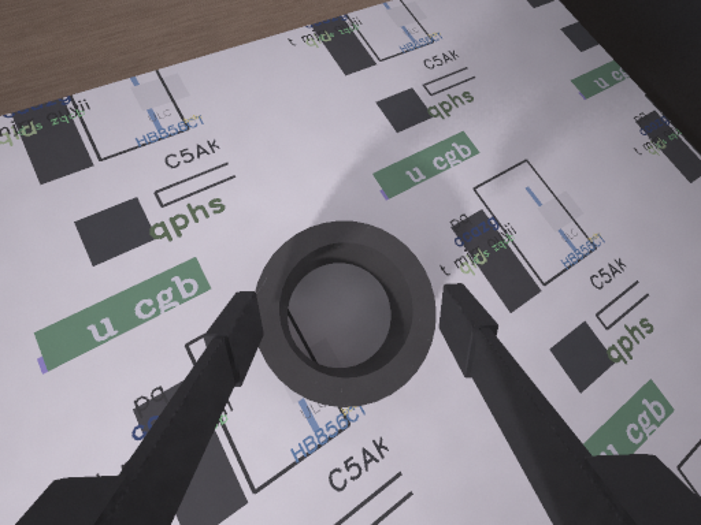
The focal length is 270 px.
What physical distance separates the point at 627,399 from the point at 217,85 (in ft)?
1.382

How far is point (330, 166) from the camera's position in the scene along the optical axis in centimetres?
23.2

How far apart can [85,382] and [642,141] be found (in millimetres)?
524

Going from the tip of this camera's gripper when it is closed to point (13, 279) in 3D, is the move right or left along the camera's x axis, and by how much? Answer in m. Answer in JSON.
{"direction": "left", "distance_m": 0.222}

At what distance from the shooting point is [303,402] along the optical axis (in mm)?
183

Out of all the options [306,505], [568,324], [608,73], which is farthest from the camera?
[608,73]

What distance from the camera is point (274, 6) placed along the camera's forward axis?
1.172m

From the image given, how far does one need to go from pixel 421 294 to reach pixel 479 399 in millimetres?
101

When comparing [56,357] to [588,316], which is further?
[588,316]

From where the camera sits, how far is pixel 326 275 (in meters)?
0.207

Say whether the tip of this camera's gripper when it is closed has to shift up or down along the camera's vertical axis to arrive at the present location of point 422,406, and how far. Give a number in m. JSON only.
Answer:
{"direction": "down", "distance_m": 0.078}

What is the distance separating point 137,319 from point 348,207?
0.553ft

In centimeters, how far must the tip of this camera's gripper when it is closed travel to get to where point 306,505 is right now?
13.5

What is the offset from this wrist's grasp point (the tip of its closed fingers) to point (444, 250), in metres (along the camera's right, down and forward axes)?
(0.077, -0.032, 0.095)

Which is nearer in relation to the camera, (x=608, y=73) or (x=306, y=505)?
(x=306, y=505)

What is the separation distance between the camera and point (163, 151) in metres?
0.217

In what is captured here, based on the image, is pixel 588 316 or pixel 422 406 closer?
pixel 422 406

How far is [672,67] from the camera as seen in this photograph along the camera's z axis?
34.0 cm

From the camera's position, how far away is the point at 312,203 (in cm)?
22.1

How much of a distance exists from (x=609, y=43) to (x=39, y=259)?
0.669 m

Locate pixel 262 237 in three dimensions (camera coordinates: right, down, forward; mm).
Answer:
(-67, -19, 208)

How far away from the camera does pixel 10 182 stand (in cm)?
19.6

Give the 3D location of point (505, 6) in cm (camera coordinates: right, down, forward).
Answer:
(17.9, -29.6, 31.6)

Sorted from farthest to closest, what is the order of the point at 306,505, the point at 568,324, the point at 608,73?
the point at 608,73, the point at 568,324, the point at 306,505

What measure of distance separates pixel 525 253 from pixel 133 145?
0.330 meters

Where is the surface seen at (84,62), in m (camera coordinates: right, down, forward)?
(-0.959, -0.722, 0.987)

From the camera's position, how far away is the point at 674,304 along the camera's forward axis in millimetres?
239
